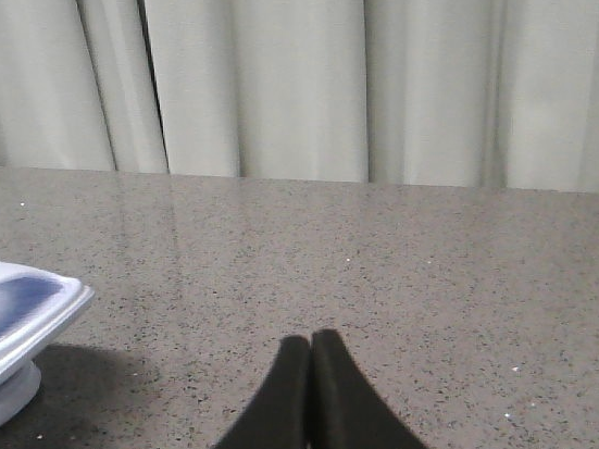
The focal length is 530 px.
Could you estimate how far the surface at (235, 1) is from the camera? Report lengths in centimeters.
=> 63.8
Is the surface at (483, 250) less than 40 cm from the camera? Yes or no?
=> no
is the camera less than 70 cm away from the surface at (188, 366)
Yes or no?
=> yes
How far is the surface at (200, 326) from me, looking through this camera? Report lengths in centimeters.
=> 39.8
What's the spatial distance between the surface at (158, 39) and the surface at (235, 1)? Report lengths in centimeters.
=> 10.2
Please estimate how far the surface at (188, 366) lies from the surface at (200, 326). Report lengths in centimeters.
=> 4.5
